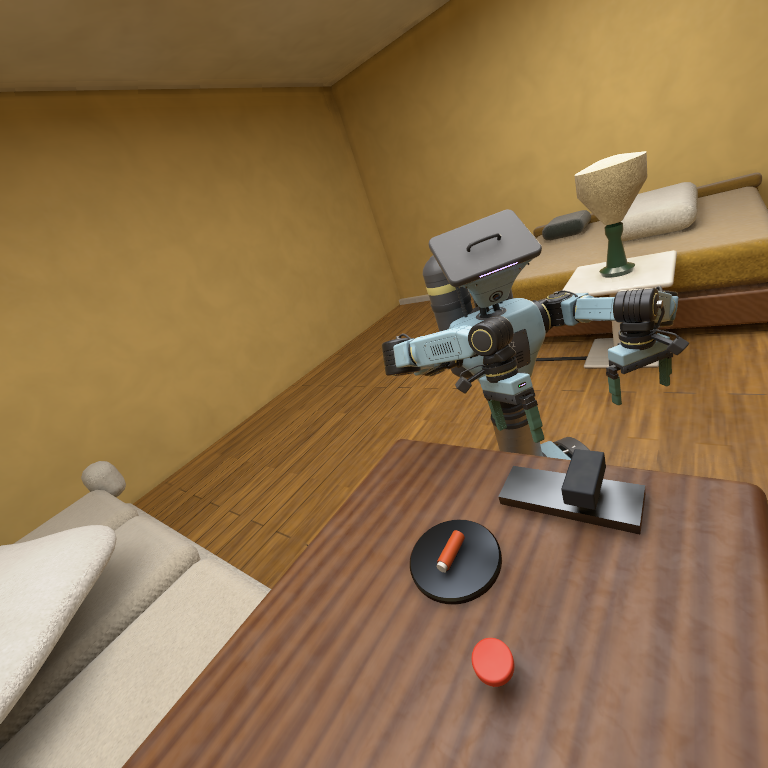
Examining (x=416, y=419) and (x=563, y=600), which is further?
(x=416, y=419)

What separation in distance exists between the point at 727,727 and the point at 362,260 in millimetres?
5457

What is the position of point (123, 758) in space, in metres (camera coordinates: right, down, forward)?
(-0.625, 0.899, 0.905)

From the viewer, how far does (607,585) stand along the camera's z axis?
0.67 meters

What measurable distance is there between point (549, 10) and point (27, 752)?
5593mm

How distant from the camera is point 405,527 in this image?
94.4cm

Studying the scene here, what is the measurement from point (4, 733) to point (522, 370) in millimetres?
1954

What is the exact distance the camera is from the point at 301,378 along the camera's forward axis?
4570mm

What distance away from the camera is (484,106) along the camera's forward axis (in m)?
4.11

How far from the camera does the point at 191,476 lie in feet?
10.84

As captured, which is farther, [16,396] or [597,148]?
[597,148]

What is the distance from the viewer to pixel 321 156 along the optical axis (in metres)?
4.81

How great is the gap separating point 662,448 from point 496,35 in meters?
4.22

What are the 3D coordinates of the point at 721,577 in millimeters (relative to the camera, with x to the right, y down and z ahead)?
(557, 320, 623)

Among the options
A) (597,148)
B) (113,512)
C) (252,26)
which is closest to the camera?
(113,512)

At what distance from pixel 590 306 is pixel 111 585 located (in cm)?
201.7

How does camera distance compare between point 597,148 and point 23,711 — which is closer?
point 23,711

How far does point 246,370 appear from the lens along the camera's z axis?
403.1 centimetres

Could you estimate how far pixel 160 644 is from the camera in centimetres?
115.9

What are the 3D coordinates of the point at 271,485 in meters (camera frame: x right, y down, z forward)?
(-0.821, 0.741, 2.754)

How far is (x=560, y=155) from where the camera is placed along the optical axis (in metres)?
3.97

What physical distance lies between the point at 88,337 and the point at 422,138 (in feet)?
13.77

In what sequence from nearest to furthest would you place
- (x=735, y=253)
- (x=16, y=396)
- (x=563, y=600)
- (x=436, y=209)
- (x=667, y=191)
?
(x=563, y=600), (x=735, y=253), (x=16, y=396), (x=667, y=191), (x=436, y=209)
